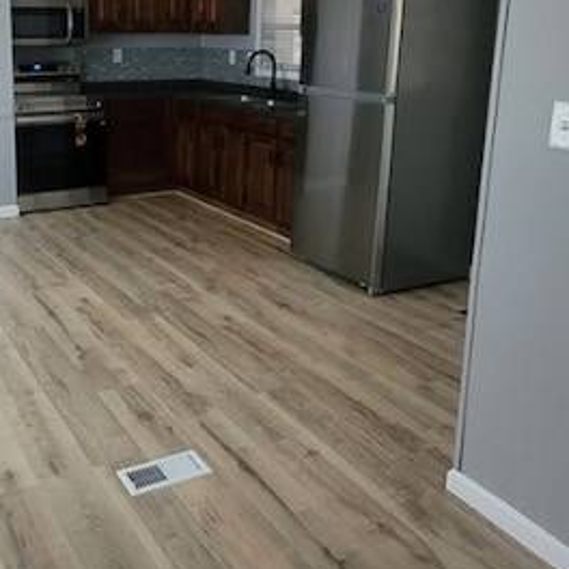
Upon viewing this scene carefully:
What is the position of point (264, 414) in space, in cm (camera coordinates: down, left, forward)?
(48, 10, 282)

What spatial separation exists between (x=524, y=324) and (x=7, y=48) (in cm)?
403

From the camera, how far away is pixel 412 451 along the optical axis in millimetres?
2708

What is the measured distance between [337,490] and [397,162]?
2.01 metres

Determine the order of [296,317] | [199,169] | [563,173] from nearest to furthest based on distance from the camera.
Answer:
[563,173] < [296,317] < [199,169]

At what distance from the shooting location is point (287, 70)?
556 cm

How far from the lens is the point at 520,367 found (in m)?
2.22

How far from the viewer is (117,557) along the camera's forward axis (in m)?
2.05

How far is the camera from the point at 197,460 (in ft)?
8.23

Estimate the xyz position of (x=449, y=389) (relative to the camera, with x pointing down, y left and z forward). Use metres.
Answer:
(0.40, -0.65, 3.17)

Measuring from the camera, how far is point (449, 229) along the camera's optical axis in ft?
14.0

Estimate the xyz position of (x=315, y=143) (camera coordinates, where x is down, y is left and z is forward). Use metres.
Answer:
(-0.87, -0.17, 4.20)

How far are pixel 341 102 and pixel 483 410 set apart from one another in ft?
7.03

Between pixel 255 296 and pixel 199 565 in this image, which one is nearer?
pixel 199 565

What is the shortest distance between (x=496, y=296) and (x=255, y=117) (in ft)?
10.2

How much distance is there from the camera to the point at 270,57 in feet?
18.4

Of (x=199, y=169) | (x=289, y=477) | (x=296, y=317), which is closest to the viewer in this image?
(x=289, y=477)

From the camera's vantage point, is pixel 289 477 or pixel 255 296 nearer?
pixel 289 477

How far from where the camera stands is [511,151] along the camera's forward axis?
6.84ft

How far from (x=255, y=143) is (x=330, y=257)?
1223 mm

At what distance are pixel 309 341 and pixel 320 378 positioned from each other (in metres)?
0.36

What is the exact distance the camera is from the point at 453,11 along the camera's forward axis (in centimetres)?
373
